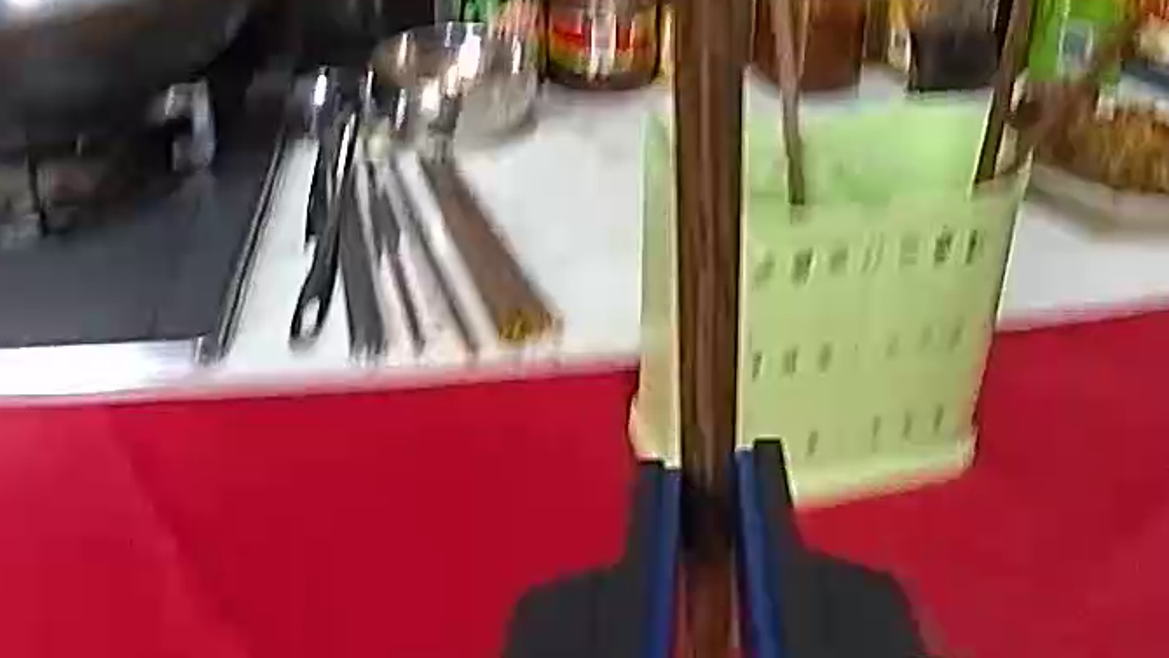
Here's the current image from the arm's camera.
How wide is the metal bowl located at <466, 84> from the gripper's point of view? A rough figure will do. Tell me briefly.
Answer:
That'd be about 12 cm.
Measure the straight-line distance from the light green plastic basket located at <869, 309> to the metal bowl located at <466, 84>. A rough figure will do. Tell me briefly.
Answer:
About 42 cm, straight-line.
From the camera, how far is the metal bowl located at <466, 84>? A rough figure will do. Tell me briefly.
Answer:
73 cm or so.
